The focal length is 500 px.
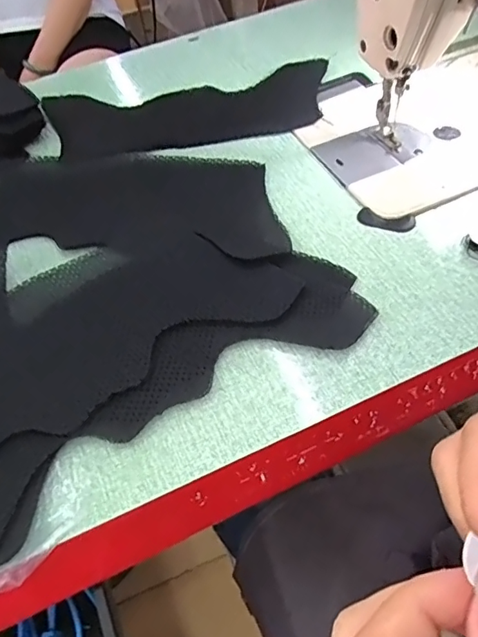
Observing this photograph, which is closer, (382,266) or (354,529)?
(382,266)

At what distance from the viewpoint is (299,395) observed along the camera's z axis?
0.306 m

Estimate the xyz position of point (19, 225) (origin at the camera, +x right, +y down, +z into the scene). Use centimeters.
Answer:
(-17.9, -7.6, 40.8)

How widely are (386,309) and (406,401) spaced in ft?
0.207

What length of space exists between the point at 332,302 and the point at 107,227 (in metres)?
0.190

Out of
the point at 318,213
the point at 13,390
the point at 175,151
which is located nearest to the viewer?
the point at 13,390

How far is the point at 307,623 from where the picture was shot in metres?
0.407

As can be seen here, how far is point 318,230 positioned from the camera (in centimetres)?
38.9

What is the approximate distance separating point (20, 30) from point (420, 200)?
952mm

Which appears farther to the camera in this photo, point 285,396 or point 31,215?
point 31,215

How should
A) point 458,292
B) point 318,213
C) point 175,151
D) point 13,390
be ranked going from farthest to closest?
point 175,151
point 318,213
point 458,292
point 13,390

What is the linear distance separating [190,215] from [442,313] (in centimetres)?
20.2

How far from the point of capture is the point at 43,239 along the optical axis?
40.4cm

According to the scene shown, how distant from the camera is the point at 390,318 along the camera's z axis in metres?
0.333

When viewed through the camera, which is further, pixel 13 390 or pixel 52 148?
pixel 52 148

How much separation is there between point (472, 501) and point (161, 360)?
210 mm

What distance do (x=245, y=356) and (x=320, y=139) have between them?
23.5cm

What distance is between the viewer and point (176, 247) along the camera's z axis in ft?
1.233

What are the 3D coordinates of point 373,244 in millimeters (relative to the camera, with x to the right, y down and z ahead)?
(100, -55, 373)

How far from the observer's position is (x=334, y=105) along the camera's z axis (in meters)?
0.468

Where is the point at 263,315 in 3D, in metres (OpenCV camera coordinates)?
(0.017, -0.002, 0.333)

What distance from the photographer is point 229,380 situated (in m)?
0.316

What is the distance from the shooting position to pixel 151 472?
285 mm
